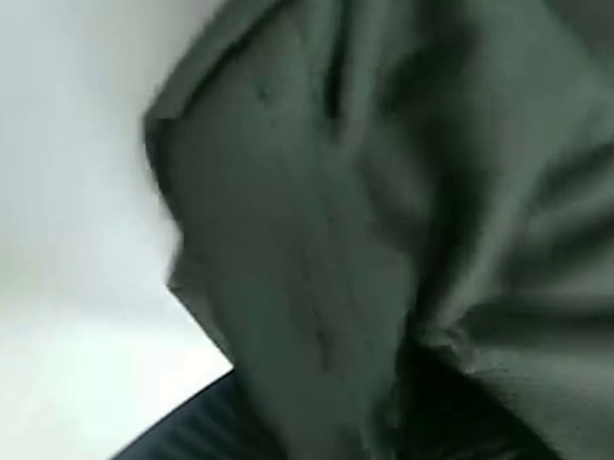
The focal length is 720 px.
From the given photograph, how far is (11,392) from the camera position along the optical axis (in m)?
0.130

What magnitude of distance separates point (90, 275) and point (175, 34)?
42 mm

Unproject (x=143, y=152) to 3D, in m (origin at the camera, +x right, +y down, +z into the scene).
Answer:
(-0.024, -0.011, 0.108)

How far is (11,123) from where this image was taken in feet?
0.355

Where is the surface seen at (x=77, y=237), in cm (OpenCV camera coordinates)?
(-3.5, 0.1, 11.5)

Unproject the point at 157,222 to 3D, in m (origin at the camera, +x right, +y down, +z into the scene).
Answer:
(-0.023, -0.001, 0.112)

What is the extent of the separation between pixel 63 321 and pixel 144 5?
0.177 feet

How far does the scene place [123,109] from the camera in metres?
0.105

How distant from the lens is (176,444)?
9.9cm

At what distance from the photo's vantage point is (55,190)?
112 mm

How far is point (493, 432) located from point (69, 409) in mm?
74

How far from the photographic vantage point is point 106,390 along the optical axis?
12.8cm

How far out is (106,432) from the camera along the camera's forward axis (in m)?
0.132

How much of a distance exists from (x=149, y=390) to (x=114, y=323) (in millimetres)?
14

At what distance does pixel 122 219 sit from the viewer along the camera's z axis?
0.113 metres

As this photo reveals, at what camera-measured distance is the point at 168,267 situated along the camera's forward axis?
0.116m

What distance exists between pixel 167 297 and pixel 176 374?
0.015m
